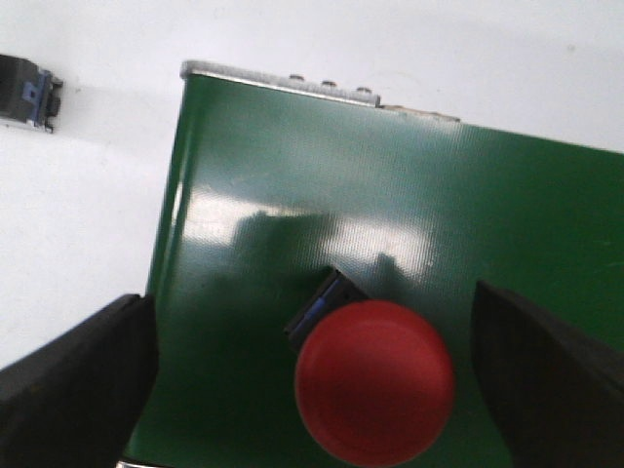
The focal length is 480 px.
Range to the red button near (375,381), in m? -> 0.111 m
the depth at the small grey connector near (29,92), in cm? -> 23.0 cm
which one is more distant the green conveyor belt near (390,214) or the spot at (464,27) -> the spot at (464,27)
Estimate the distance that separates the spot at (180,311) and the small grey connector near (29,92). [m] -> 0.135 m
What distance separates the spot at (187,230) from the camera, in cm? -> 18.7 cm
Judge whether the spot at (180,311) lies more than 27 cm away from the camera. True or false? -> false
